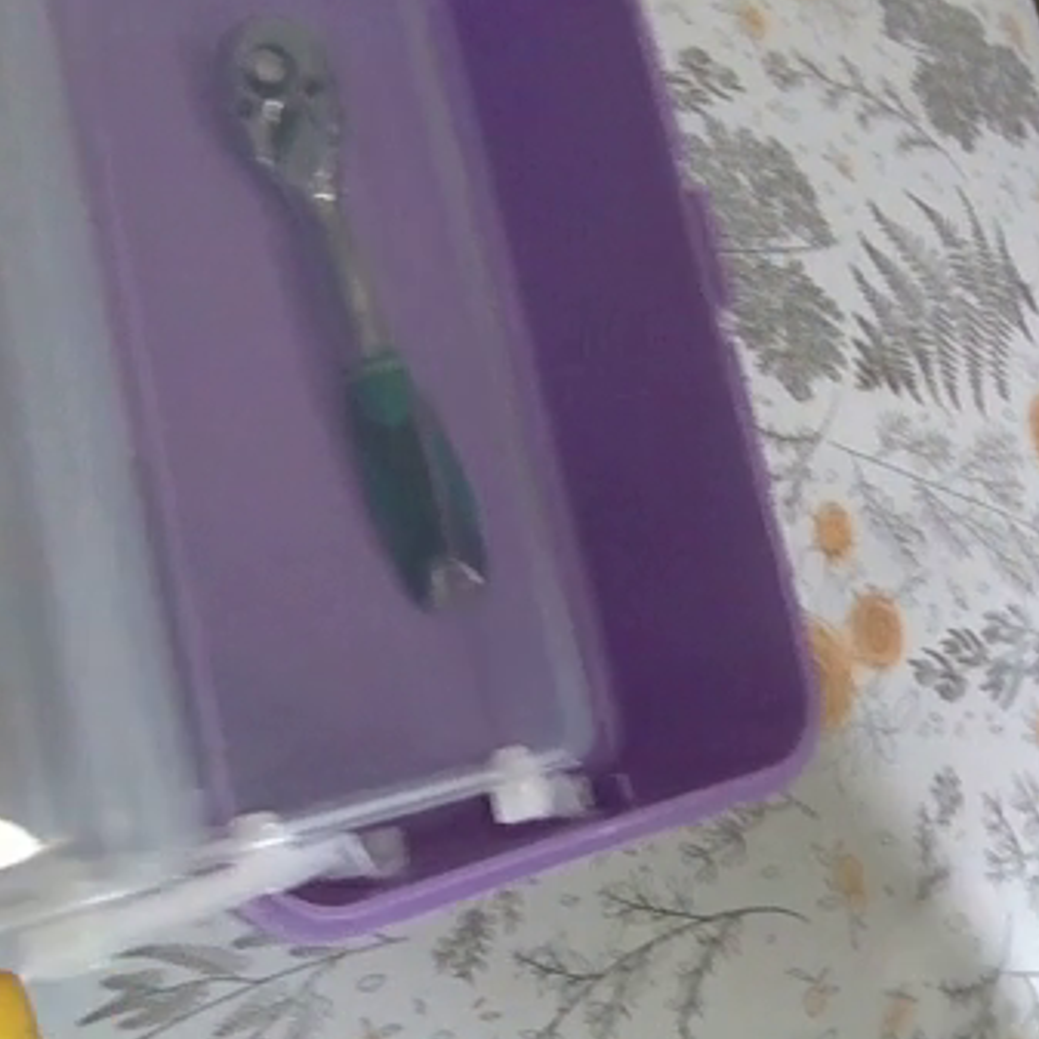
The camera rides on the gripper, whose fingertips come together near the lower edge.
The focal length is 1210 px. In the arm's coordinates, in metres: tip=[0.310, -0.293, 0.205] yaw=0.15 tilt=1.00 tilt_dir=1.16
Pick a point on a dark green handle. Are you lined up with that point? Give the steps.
Dark green handle: at (362, 303)
Where the gripper would land, going straight down: (16, 1016)
Gap right in the picture ≈ 0.058 m
Gap up in the picture ≈ 0.177 m
Picture right, in the arm's axes = (cos(yaw), sin(yaw)) = (cos(0.15), sin(0.15)) = (0.989, 0.149)
Picture up, in the arm's axes = (-sin(yaw), cos(yaw)) = (-0.149, 0.989)
Move = gap right × picture right + gap up × picture up = 0.058 × (0.989, 0.149) + 0.177 × (-0.149, 0.989) = (0.031, 0.184) m
Goal = tip + move = (0.310, -0.293) + (0.031, 0.184) = (0.341, -0.109) m
Distance to move = √(0.031² + 0.184²) = 0.187 m
Lined up (within 0.02 m)? 0.187 ≥ 0.02, so no
